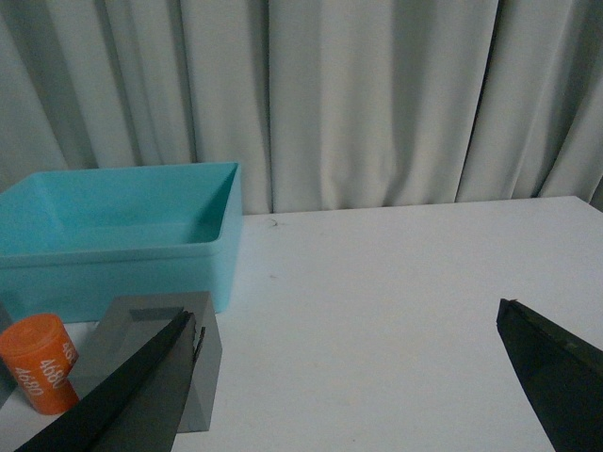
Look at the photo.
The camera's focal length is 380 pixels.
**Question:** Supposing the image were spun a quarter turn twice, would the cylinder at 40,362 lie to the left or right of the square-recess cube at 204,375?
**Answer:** right

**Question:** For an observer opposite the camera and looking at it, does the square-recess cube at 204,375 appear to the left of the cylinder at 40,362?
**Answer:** yes

